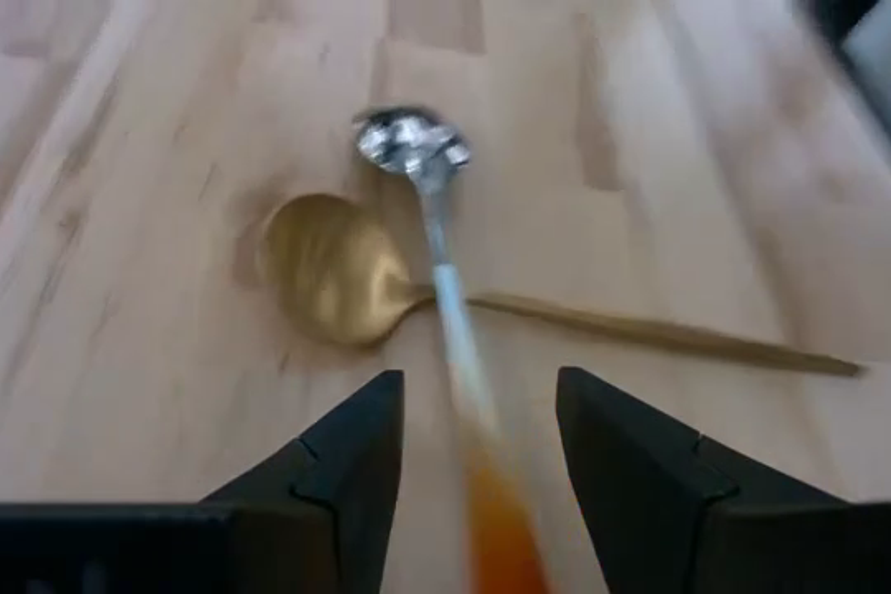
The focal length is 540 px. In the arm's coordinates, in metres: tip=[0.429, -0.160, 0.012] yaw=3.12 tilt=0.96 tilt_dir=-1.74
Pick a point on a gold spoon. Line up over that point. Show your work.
Gold spoon: pixel (348, 294)
Where the gripper would land: (467, 427)
Offset right in the image: about -0.030 m
Offset up in the image: about 0.030 m
Image right, in the arm's axes = (cos(yaw), sin(yaw)) = (cos(3.12), sin(3.12)) = (-1.000, 0.022)
Image up, in the arm's axes = (-sin(yaw), cos(yaw)) = (-0.022, -1.000)
Move = offset right * image right + offset up * image up = -0.030 * (-1.000, 0.022) + 0.030 * (-0.022, -1.000) = (0.029, -0.031) m
New position = tip + move = (0.429, -0.160) + (0.029, -0.031) = (0.458, -0.191) m
Distance to move = sqrt(0.029^2 + (-0.031)^2) = 0.042 m
Lined up before the move (within 0.02 m)? 0.042 >= 0.02, so no
